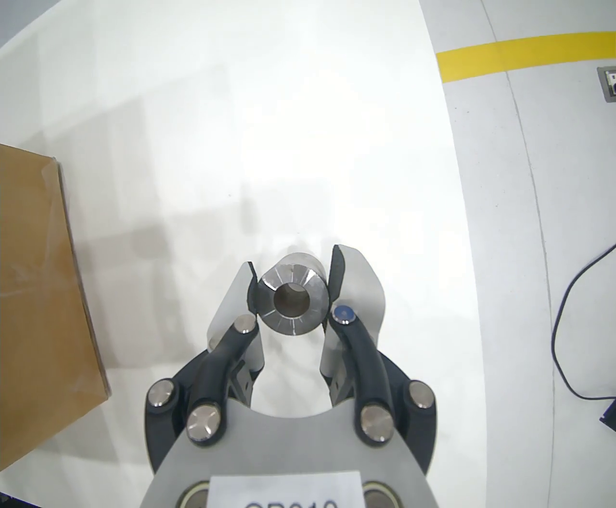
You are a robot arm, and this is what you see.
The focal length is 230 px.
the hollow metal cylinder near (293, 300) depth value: 11.7 centimetres
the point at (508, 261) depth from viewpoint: 65.8 centimetres
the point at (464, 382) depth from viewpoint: 16.9 centimetres
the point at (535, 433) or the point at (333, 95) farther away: the point at (535, 433)
